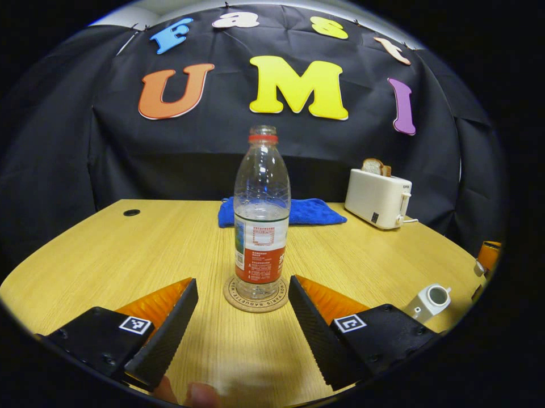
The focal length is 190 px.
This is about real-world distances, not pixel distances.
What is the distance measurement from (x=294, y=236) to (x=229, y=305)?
0.721 feet

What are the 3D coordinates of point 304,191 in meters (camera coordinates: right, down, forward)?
(0.104, -0.047, 0.586)

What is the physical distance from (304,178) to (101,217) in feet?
2.040

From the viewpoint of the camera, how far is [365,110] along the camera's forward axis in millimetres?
519

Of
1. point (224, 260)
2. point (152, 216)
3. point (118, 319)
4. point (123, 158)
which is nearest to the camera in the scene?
point (118, 319)

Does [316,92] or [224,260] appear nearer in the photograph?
[224,260]

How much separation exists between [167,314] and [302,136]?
1.850ft

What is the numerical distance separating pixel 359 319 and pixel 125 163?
0.723 m

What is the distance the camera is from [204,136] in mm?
479

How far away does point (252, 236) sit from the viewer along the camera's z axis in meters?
0.161

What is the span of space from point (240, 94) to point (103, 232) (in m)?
0.568

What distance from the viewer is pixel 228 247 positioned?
0.992 feet

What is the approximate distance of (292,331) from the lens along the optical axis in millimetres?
144

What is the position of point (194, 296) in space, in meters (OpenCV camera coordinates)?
(-0.061, 0.086, 0.120)

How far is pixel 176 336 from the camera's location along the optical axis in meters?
0.069

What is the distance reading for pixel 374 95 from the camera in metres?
0.498

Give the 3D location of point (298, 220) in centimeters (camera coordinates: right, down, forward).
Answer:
(6.3, 4.3, 42.3)

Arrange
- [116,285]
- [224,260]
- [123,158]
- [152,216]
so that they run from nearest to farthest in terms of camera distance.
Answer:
[116,285] < [224,260] < [152,216] < [123,158]

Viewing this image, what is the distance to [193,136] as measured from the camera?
474 mm

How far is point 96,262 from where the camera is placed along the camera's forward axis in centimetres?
17.5

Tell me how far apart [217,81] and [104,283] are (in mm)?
646

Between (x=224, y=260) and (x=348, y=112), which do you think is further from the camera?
(x=348, y=112)

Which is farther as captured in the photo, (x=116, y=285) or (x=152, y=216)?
(x=152, y=216)
